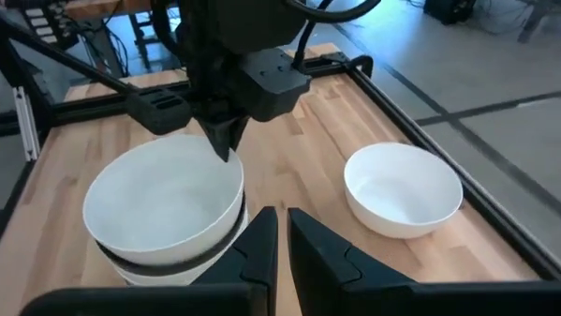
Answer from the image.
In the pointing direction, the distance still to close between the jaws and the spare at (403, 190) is 14.0 inches.
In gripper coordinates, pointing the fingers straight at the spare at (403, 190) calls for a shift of 8.8 inches right and 6.0 inches down.
